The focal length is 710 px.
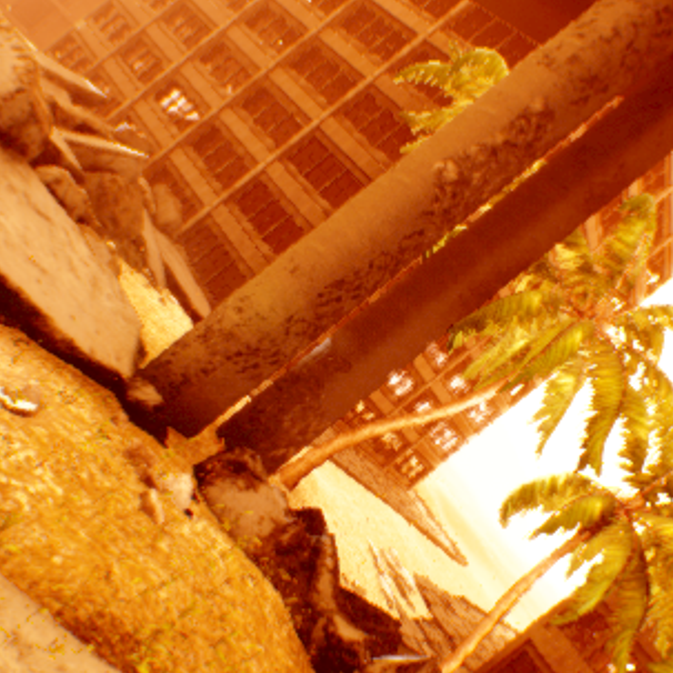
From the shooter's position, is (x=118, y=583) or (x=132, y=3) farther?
(x=132, y=3)

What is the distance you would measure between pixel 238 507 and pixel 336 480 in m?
16.4

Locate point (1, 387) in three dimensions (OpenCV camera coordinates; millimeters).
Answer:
(-3890, 622, 8620)

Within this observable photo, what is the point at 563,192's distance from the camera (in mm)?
15184

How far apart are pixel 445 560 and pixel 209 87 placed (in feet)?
98.2

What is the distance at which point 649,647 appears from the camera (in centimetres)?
2379

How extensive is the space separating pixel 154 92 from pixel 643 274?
104 ft

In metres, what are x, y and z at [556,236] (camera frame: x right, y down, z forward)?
(5.02, -2.23, 15.86)

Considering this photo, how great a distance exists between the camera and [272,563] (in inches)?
418

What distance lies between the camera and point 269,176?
102 ft

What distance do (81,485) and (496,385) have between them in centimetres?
1066

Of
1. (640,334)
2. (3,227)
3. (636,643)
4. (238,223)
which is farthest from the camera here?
(238,223)

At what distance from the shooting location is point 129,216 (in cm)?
1960

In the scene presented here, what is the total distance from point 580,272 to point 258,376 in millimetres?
8742

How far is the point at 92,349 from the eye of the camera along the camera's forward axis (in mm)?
11249

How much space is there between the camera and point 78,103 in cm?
2472

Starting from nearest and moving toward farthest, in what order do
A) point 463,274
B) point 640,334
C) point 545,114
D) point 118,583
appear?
point 118,583, point 545,114, point 463,274, point 640,334

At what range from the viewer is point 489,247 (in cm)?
1525

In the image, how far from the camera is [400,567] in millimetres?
27652

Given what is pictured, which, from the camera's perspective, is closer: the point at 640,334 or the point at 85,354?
the point at 85,354

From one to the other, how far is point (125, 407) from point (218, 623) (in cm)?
437

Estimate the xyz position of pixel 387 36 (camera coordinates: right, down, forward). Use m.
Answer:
(2.44, -13.45, 32.55)

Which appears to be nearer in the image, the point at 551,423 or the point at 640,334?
the point at 640,334
